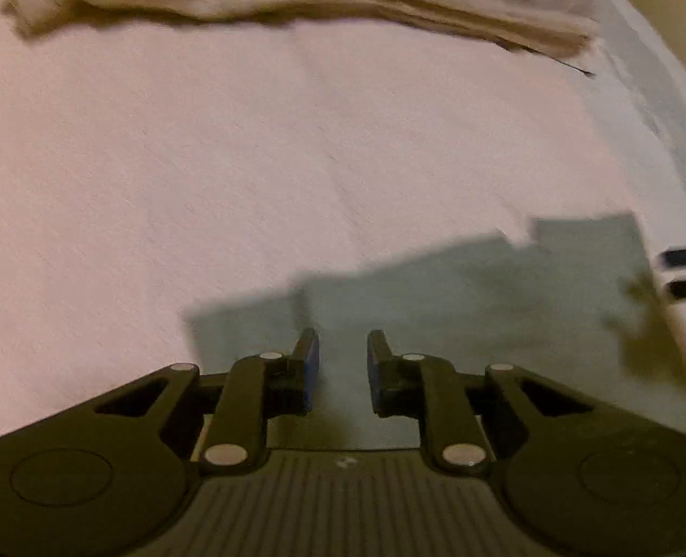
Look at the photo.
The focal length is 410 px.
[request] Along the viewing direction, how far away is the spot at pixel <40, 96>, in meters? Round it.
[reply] 0.21 m
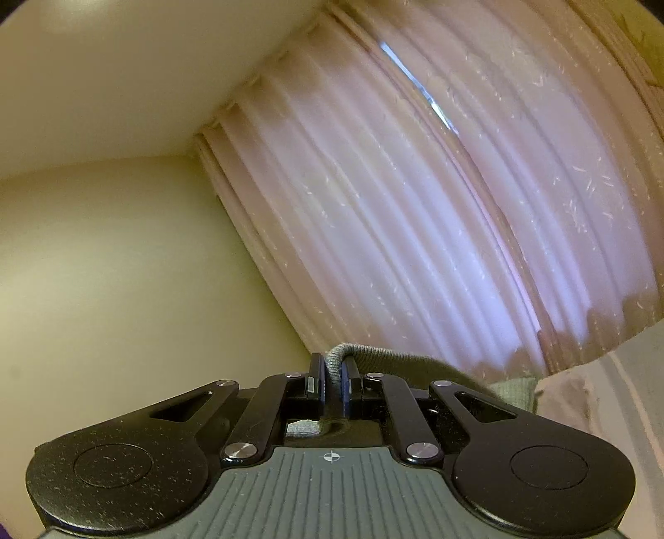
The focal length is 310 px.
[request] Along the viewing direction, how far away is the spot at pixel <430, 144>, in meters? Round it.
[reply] 1.19 m
